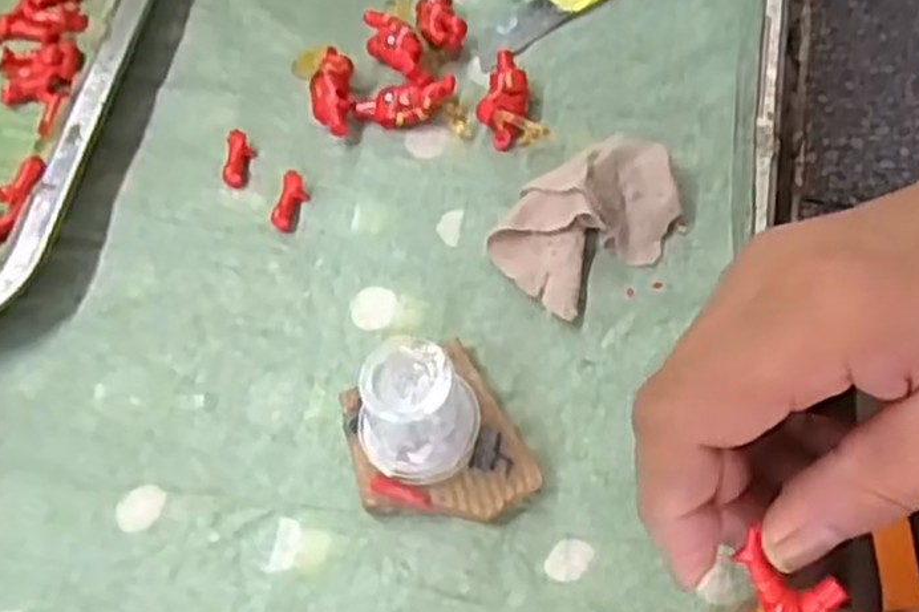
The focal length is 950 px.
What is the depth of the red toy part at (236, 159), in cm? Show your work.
Edge pixels: (243, 130), (233, 189)
True size ~ 2.3 cm
Size in the image = sqrt((243 - 233)**2 + (189 - 130)**2) = 60 px
Distance from the camera = focal length * true size / size in the image = 950 * 2.3 / 60 = 36.4 cm
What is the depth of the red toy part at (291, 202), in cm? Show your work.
Edge pixels: (300, 174), (279, 232)
True size ~ 2.4 cm
Size in the image = sqrt((300 - 279)**2 + (232 - 174)**2) = 62 px
Distance from the camera = focal length * true size / size in the image = 950 * 2.4 / 62 = 36.8 cm
